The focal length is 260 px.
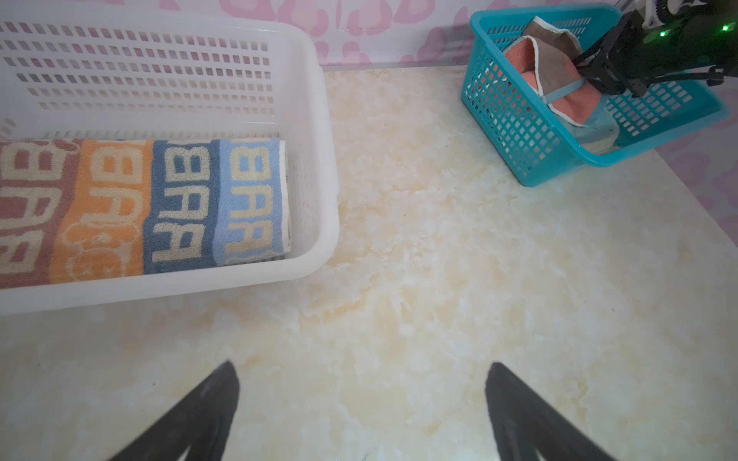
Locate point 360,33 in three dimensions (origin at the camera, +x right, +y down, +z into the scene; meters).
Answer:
(0.001, -0.302, 0.426)

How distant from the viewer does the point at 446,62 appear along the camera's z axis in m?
0.517

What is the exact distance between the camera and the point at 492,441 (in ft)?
0.821

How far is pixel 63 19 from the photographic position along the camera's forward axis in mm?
238

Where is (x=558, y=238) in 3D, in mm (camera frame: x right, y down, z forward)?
(281, 12, 366)

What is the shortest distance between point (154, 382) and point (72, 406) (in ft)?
0.186

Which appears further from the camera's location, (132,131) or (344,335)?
(132,131)

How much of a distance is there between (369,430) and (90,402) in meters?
0.234

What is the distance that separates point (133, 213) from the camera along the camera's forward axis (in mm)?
243

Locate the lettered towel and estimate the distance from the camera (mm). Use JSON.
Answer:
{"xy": [160, 208], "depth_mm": 246}

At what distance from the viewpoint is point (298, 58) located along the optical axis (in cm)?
27.8

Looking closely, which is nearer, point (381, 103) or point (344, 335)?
point (344, 335)

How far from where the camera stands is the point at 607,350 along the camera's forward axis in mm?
310

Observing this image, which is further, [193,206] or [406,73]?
[406,73]

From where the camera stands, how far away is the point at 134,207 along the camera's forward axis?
0.809 feet

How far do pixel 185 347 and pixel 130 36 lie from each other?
29.2cm

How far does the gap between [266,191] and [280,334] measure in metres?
0.137

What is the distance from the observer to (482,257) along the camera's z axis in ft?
1.087
